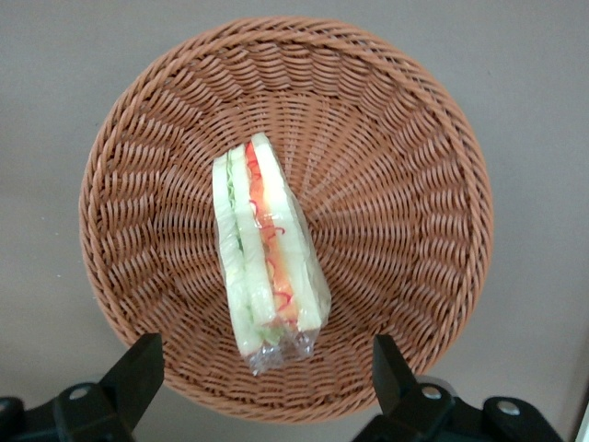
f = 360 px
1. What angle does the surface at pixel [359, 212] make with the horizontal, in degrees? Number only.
4
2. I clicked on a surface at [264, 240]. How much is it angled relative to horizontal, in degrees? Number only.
45
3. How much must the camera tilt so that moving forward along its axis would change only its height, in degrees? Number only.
9
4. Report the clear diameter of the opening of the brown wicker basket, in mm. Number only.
272
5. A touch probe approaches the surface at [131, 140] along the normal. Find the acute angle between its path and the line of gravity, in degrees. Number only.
61
